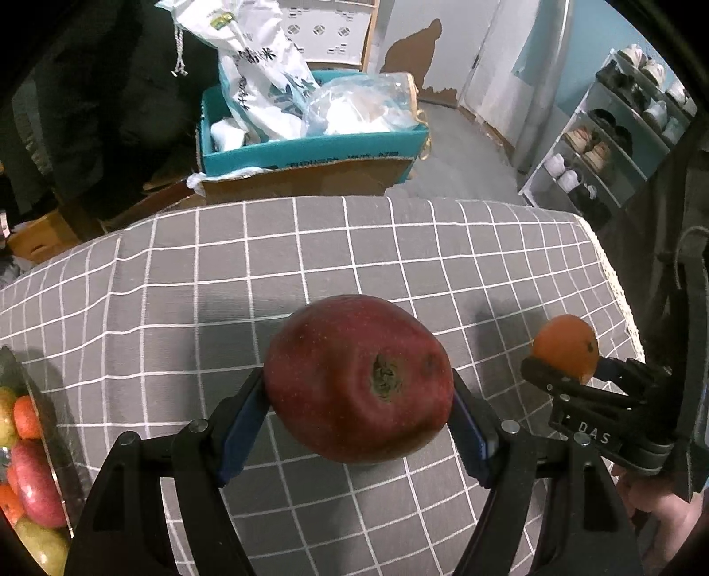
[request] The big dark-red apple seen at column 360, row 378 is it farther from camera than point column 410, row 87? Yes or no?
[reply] No
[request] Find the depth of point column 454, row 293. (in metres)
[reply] 0.230 m
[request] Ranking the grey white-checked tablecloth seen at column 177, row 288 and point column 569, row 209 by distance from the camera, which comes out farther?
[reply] Point column 569, row 209
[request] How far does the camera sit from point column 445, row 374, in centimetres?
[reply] 8.6 cm
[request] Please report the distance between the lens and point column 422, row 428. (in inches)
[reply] 3.1 in
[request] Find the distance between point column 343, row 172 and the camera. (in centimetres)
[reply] 39.1 cm
